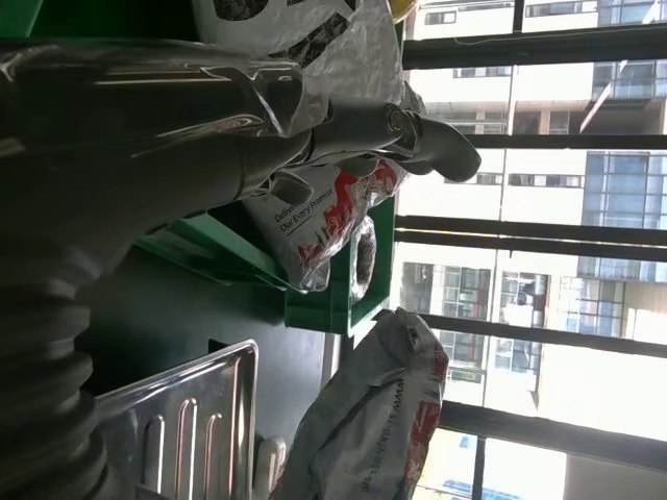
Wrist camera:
> depth of the surface at [585, 115]
2.41 m
> The surface at [600, 72] to the surface at [304, 319], how far?
2.47 m
> distance from camera to the surface at [343, 298]?
0.69 m
> Let me know the depth of the surface at [600, 72].
2.36 m
> what depth is the surface at [304, 319] at
0.70 m
